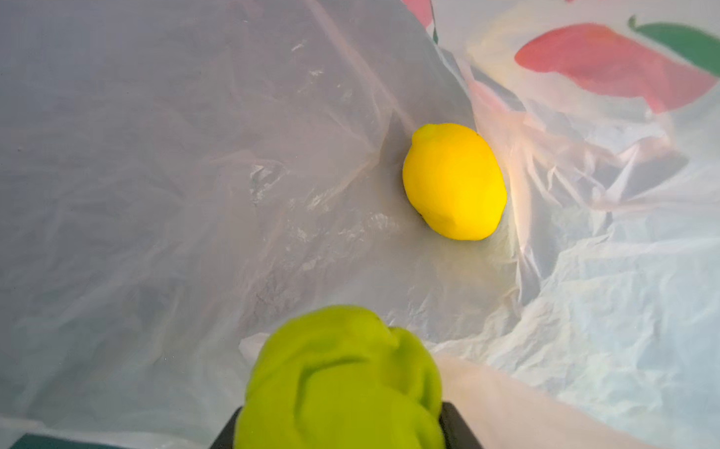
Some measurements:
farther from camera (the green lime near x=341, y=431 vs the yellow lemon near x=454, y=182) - The yellow lemon
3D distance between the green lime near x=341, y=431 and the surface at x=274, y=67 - 21.8 centimeters
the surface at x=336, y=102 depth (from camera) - 24.6 centimeters
